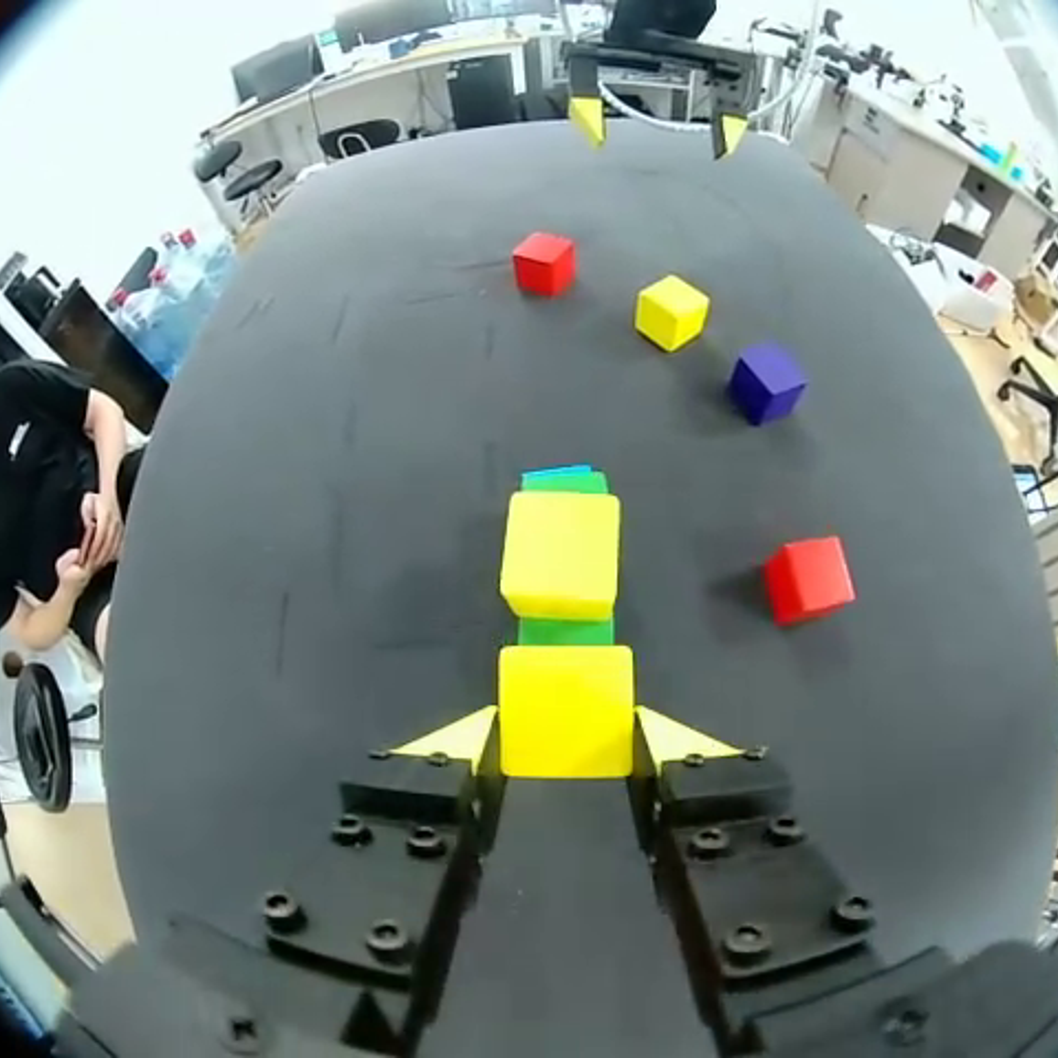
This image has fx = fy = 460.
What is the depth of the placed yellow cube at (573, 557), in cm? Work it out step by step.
Actual span ≈ 3.1 cm
Edges: (504, 553), (619, 560)
Apparent span = sqrt((619 - 504)^2 + (560 - 553)^2) = 115 px
Distance from the camera = focal length * actual span / apparent span = 460 * 3.1 / 115 = 12.4 cm
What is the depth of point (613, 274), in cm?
29.3
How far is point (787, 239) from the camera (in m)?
0.32
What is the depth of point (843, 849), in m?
0.16
